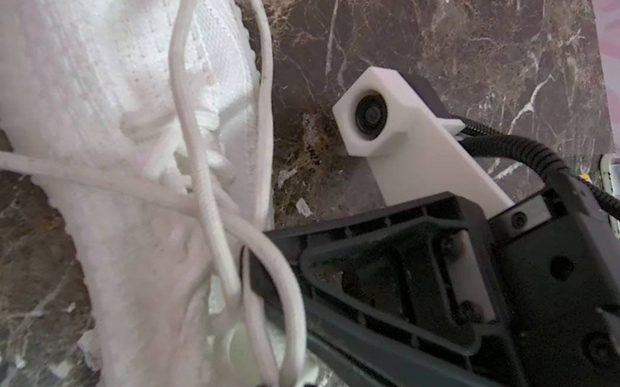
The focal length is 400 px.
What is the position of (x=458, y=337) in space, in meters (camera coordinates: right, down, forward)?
(0.042, 0.039, 0.119)

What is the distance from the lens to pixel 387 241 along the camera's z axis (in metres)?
0.134

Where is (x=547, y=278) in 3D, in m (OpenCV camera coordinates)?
(0.071, 0.024, 0.126)

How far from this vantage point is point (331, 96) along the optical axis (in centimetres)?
22.1

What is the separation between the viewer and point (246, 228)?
0.339 ft

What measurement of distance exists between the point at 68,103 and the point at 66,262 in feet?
0.202

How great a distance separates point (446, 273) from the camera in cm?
13.6

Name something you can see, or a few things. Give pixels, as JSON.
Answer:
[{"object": "laces", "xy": [177, 41]}]

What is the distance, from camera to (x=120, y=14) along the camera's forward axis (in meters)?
0.122

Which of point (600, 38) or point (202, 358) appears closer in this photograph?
point (202, 358)

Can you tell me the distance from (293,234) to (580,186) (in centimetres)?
9.6

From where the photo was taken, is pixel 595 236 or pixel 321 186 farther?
pixel 321 186

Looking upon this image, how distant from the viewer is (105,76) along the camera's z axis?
10.8 centimetres

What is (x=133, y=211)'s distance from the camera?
0.370ft

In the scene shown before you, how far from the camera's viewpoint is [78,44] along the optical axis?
0.107m

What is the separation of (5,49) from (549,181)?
0.176m

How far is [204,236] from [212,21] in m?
0.081

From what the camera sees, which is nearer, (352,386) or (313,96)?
(352,386)
